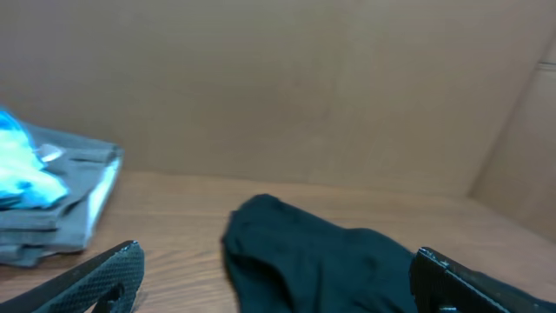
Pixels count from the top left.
(1) Find the distance between the black fabric at (307, 266) and the camera.
Solution: 39 cm.
(2) Is the grey garment at (80, 165) located on the left relative to the gripper in this image? (yes/no)
Solution: Yes.
(3) how much do we shift the wrist sideways to center the fingers on the black fabric at (307, 266)
Solution: 4 cm to the right.
